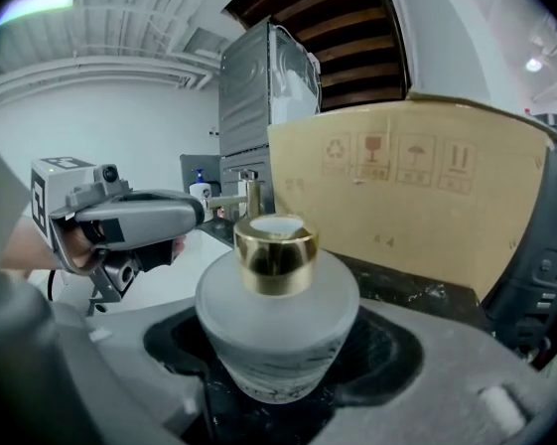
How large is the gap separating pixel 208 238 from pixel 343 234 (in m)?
0.37

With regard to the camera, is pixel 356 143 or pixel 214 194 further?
pixel 214 194

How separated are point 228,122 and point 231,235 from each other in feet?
2.56

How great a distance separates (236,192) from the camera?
0.94m

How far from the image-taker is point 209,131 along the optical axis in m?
2.06

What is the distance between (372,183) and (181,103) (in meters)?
2.71

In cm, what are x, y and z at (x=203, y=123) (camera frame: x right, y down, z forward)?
(-118.6, -154.0, 194.3)

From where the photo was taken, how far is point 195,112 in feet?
5.93

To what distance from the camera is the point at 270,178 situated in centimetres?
70.4

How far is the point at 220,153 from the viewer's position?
0.95 meters

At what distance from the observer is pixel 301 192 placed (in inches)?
12.11

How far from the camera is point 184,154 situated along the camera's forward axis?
1806 mm

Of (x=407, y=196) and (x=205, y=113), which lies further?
(x=205, y=113)

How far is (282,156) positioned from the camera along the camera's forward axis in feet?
1.02

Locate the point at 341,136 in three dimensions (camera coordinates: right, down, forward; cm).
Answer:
(10.0, -13.7, 20.9)

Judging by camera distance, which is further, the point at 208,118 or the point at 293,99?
the point at 208,118

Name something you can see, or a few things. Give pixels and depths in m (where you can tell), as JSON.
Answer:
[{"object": "squat frosted glass bottle", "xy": [277, 313]}, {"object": "black marble sink counter", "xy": [409, 284], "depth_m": 0.181}]

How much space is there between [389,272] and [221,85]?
4.243 feet
